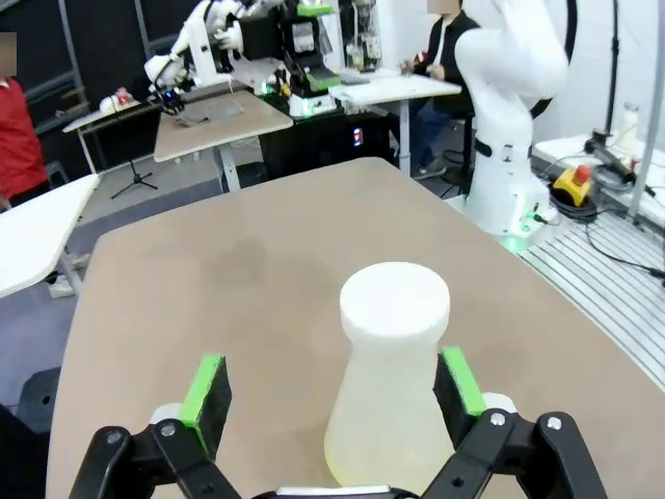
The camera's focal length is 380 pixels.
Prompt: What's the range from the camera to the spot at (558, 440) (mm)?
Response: Somewhere near 79 mm.

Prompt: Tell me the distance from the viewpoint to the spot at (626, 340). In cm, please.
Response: 45.1 cm from the camera.

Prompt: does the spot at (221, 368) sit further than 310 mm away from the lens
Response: No.

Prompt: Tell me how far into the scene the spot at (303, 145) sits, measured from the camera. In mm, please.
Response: Close to 1746 mm.

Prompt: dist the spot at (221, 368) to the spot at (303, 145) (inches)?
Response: Around 67.5 in, point to point.

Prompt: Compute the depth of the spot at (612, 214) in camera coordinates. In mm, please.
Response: The depth is 732 mm.

